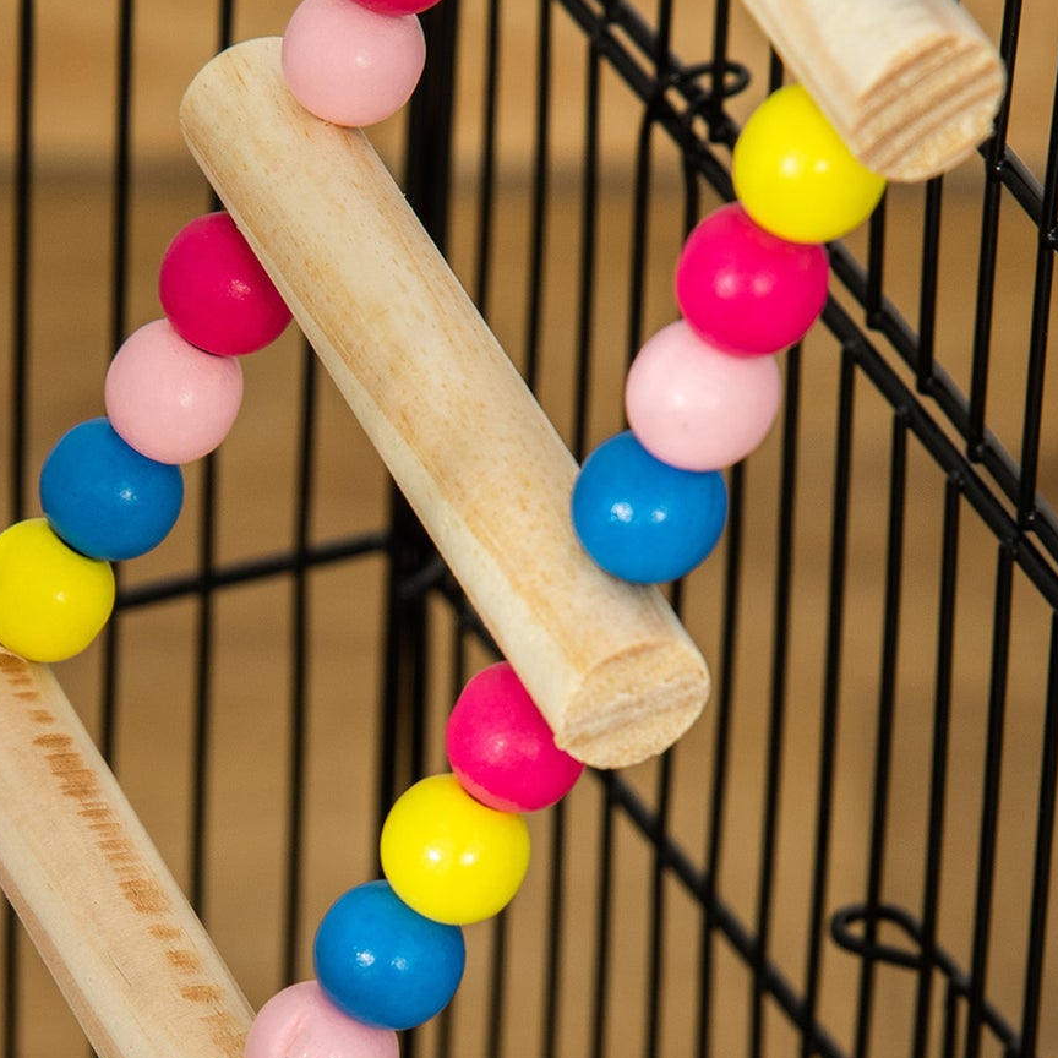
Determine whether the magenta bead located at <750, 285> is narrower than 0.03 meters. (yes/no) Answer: yes
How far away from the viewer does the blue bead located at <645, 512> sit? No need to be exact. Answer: Roughly 0.42 meters.
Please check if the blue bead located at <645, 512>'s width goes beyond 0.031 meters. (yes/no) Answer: no
